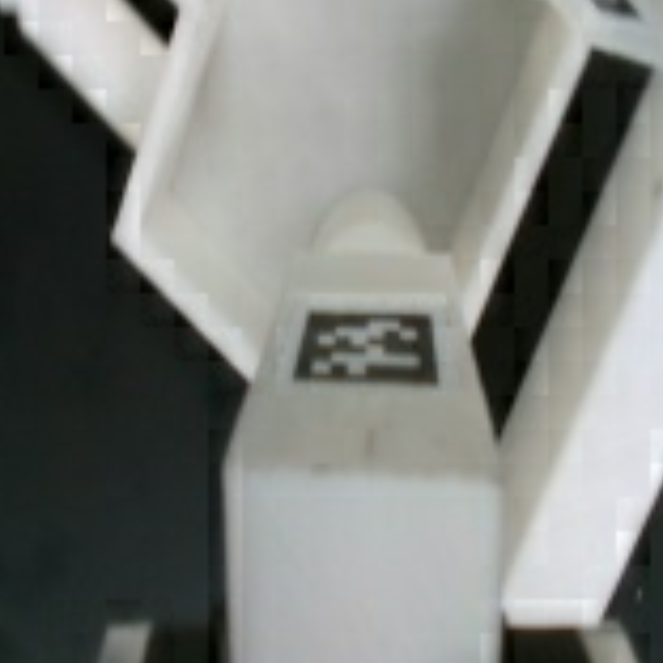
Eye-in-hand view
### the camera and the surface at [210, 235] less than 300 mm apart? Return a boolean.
True

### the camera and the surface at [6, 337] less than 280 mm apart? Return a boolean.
True

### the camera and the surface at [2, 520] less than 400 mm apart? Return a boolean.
True

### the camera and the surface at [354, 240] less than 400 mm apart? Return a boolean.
True

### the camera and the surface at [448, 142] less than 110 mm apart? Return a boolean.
False

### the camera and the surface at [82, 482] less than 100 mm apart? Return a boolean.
False

